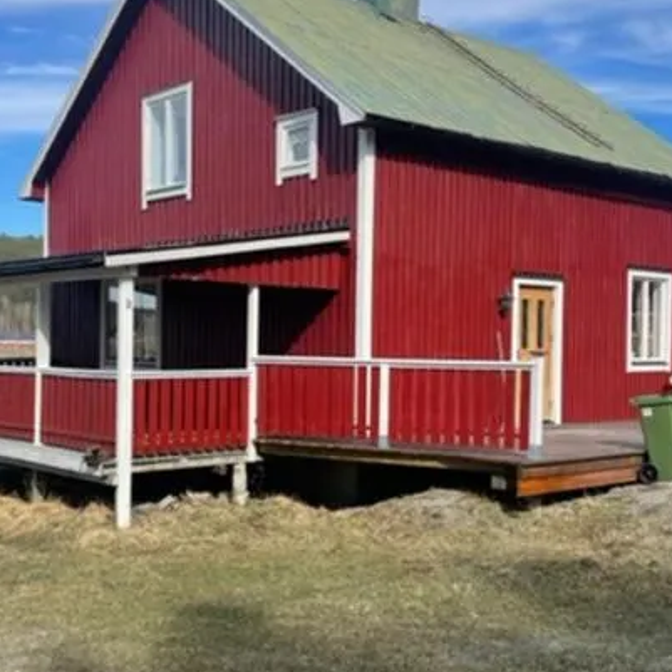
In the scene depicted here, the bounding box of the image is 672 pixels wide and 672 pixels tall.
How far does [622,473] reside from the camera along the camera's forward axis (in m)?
11.2

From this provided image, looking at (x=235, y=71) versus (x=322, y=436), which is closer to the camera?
(x=322, y=436)

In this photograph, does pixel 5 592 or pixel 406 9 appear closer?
pixel 5 592

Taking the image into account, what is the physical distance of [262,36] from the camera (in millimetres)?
13634

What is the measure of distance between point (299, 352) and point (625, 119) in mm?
8612

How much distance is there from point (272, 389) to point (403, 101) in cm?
386

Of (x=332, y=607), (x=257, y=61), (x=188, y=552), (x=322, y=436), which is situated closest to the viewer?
(x=332, y=607)

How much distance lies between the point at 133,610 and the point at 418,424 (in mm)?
4362

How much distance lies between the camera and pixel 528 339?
1464 centimetres

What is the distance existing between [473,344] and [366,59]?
12.8ft

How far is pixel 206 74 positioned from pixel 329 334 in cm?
423

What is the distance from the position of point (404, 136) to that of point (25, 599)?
711 cm

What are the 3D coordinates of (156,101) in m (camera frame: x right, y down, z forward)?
(-2.51, -3.28, 15.69)

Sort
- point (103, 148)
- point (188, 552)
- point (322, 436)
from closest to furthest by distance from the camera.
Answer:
point (188, 552)
point (322, 436)
point (103, 148)

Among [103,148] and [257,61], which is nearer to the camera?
[257,61]

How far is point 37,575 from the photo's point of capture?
29.0ft

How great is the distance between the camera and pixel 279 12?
14603 millimetres

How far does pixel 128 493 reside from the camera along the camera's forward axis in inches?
417

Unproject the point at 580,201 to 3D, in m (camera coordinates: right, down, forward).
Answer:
(3.29, -1.80, 15.33)

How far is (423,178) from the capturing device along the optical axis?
43.0ft

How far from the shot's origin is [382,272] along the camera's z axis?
12630 mm

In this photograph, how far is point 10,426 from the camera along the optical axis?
41.4ft

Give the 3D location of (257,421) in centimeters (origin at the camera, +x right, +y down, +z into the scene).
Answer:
(-84, 91, 1185)
